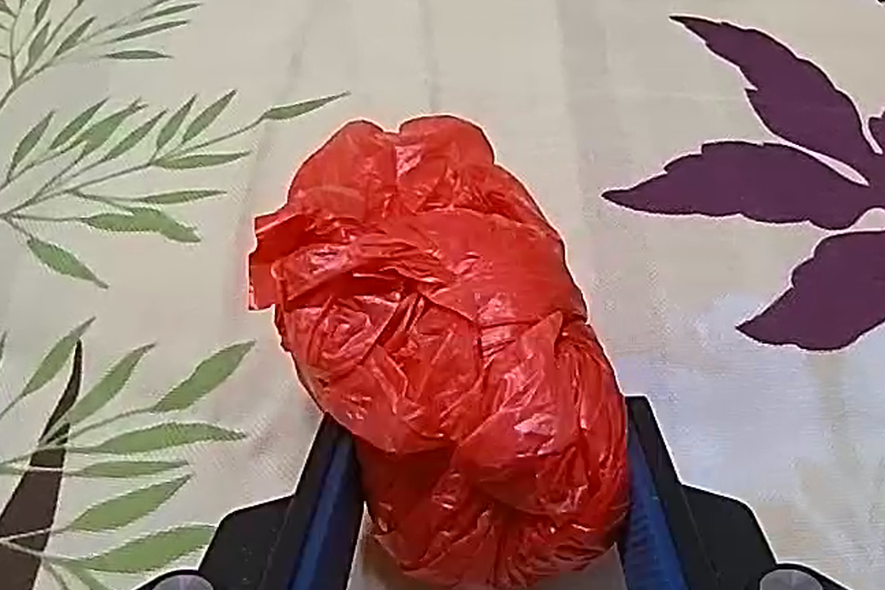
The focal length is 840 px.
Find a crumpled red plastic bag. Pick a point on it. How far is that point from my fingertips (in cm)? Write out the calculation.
Where the fingertips would meet: at (482, 445), depth ≈ 13.1 cm
Crumpled red plastic bag: at (453, 362), depth ≈ 10.6 cm
Ahead = object depth - fingertip depth = 10.6 - 13.1 = -2.5 cm
Right of the fingertips ≈ -0.4 cm
Down from the fingertips ≈ -1.8 cm
Distance = √(ahead² + right² + down²) = √((-2.5)² + (-0.4)² + (-1.8)²) = 3.1 cm
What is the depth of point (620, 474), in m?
0.105
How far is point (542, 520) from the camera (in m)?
0.104
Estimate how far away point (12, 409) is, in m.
0.140
